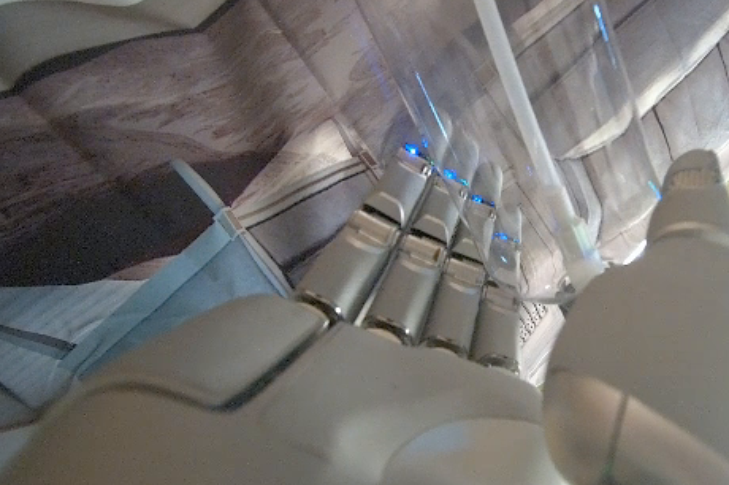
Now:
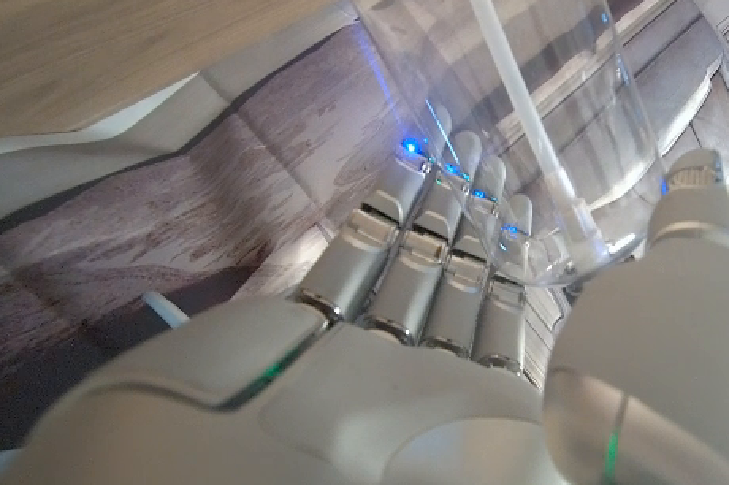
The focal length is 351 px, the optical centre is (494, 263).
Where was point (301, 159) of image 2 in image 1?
[317, 48]
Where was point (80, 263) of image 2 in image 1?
[111, 121]
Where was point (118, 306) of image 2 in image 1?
[149, 167]
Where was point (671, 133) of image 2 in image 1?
[696, 53]
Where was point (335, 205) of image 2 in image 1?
[349, 101]
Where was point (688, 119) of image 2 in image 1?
[715, 40]
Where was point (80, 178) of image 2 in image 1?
[104, 37]
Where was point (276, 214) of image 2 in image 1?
[293, 102]
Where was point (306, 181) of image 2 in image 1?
[321, 72]
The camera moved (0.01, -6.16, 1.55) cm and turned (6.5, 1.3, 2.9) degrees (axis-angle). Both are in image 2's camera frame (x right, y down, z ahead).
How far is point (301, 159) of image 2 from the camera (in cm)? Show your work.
Same point in image 1: (317, 48)
Lens distortion: small, but non-square pixels can throw off triangulation
Estimated depth ≈ 42.5 cm
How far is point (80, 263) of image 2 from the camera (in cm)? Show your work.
Same point in image 1: (111, 121)
Lens distortion: small, but non-square pixels can throw off triangulation
Estimated depth ≈ 28.8 cm
